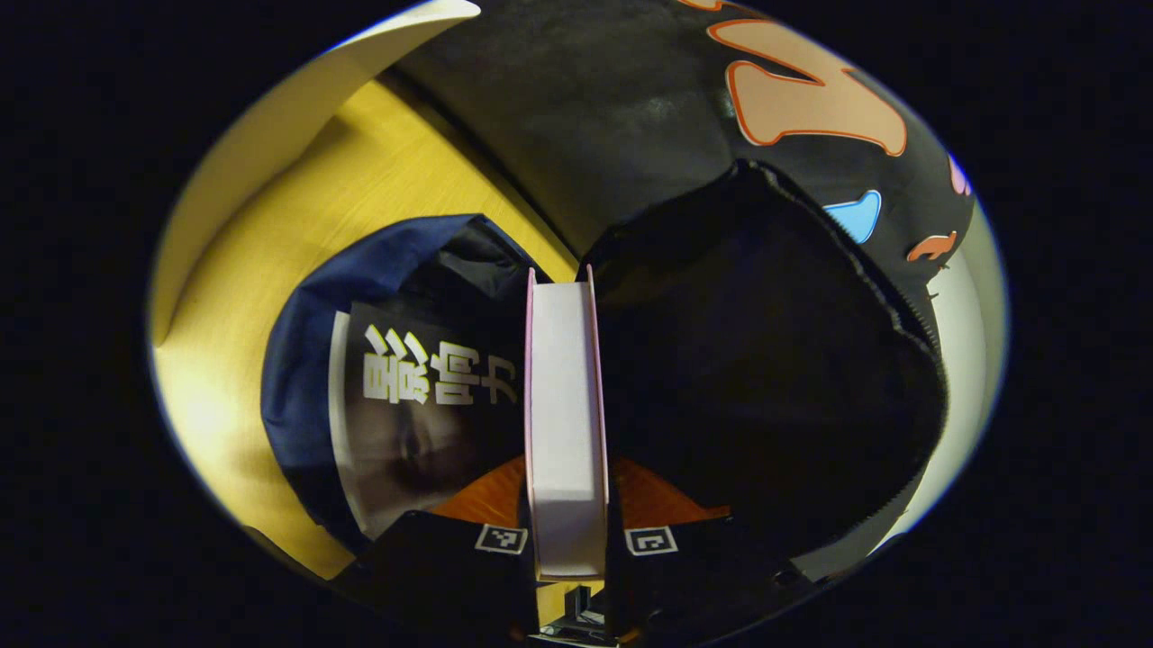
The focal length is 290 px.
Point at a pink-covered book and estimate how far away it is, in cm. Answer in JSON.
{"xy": [561, 397], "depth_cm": 12.3}
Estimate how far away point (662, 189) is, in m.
0.315
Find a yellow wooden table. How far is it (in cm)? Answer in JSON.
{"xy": [395, 179], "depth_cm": 20.0}
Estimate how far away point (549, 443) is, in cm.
11.2
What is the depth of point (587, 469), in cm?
10.5
